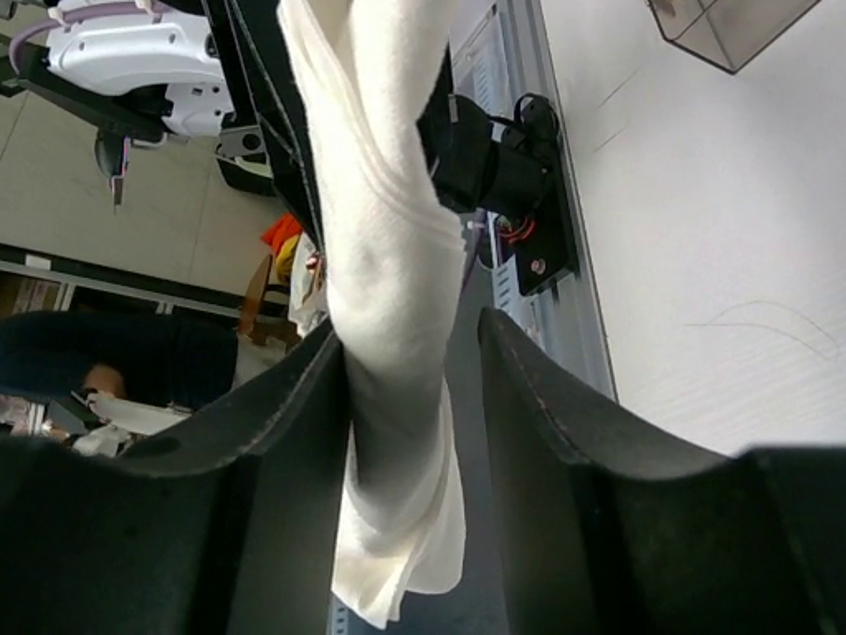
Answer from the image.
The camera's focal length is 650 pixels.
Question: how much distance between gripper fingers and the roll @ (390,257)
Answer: Approximately 0.043 metres.

